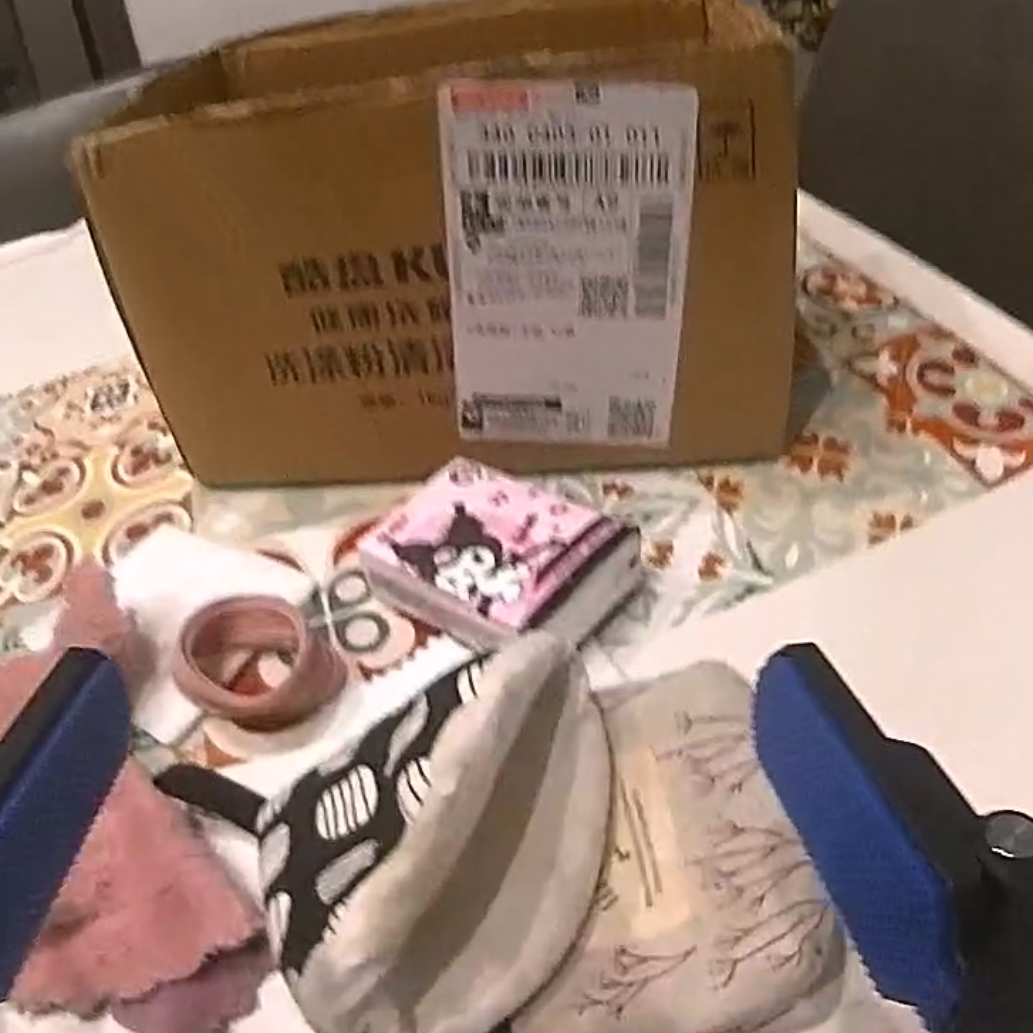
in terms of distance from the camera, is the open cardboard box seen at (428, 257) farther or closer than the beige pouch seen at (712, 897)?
Farther

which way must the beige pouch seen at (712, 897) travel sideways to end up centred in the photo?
Left

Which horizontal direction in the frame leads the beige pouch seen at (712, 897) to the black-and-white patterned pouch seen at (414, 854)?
Left

